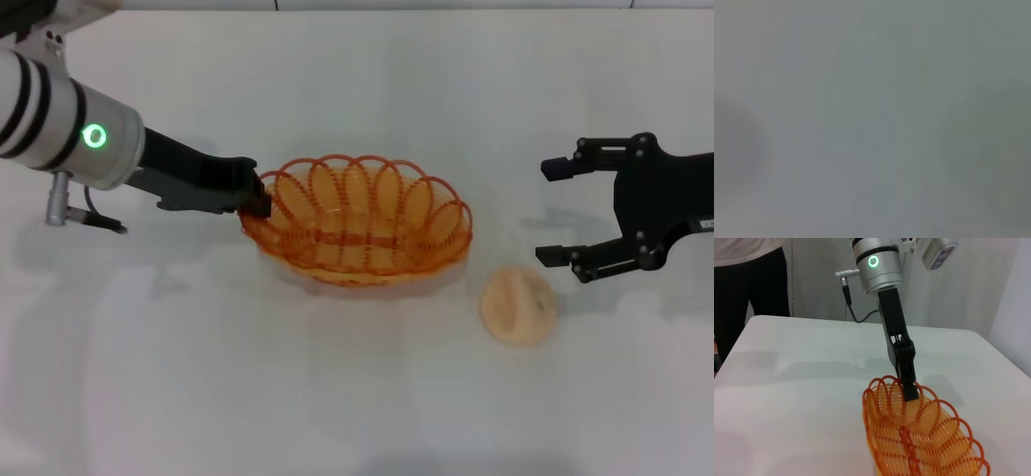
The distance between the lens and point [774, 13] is 0.238 m.
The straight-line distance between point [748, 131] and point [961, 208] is 0.072 m.
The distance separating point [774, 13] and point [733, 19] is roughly 0.013 m.
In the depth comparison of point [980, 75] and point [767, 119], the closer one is point [767, 119].
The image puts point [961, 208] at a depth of 0.242 m.
